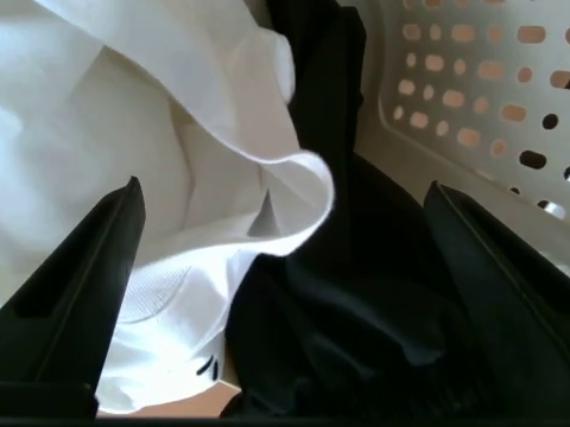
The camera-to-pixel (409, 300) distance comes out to 21.0 cm.
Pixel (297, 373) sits 20.2 cm from the camera.
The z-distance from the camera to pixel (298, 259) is 21.5 cm.
